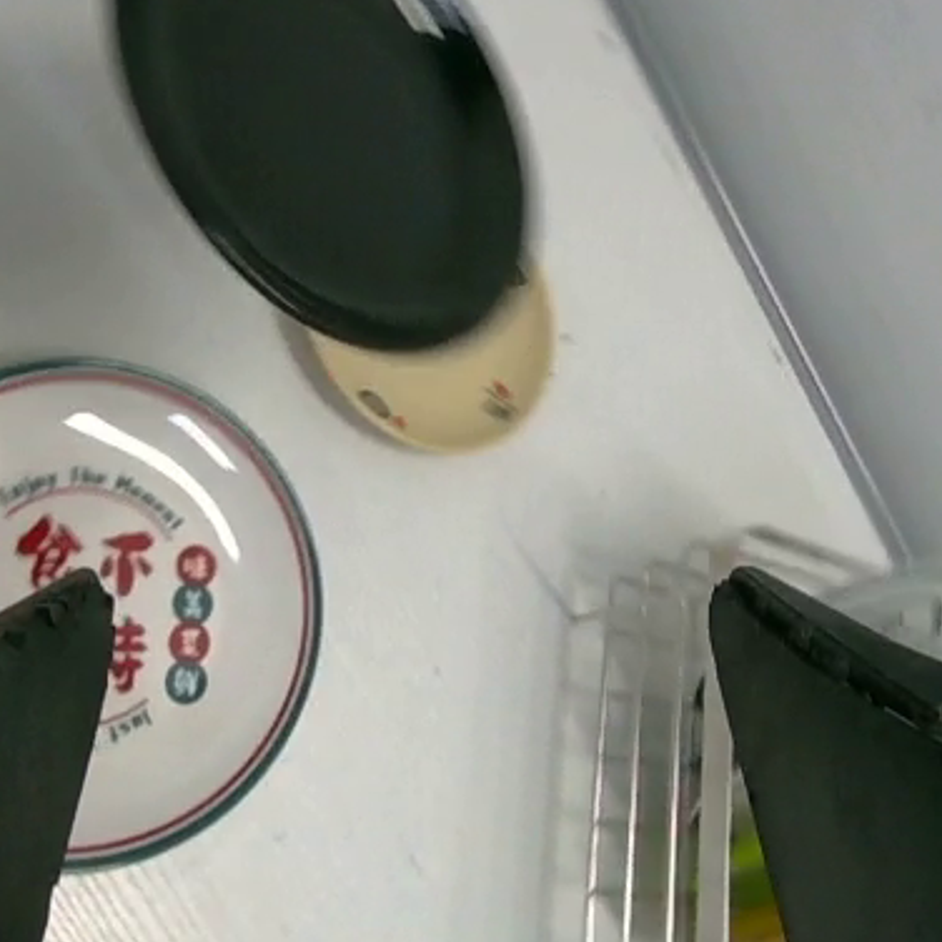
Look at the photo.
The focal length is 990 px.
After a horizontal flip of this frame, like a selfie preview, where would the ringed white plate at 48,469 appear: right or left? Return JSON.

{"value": "right"}

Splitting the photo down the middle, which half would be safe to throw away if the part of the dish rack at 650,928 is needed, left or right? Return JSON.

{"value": "left"}

